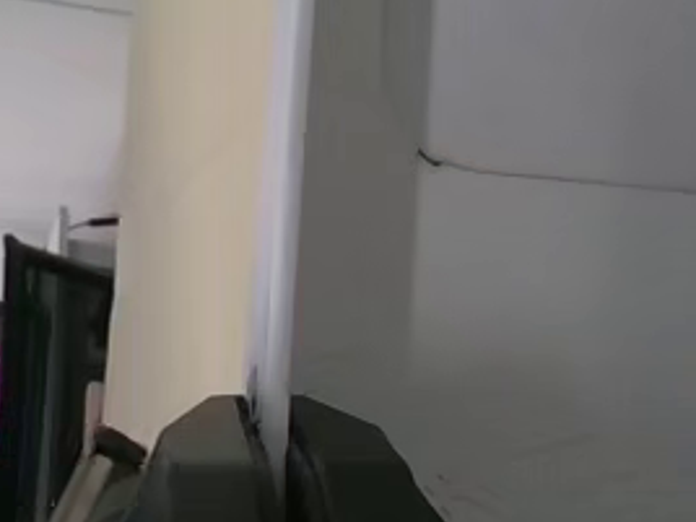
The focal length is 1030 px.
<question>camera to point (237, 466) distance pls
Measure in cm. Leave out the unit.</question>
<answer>7.8</answer>
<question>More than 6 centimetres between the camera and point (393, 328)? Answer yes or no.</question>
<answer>Yes.</answer>
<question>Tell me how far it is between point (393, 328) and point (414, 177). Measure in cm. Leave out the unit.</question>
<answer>1.8</answer>
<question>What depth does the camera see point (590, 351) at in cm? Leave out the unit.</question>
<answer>12.3</answer>
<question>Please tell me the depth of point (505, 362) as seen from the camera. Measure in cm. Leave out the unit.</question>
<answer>12.1</answer>
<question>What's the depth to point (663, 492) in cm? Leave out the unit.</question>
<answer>12.2</answer>
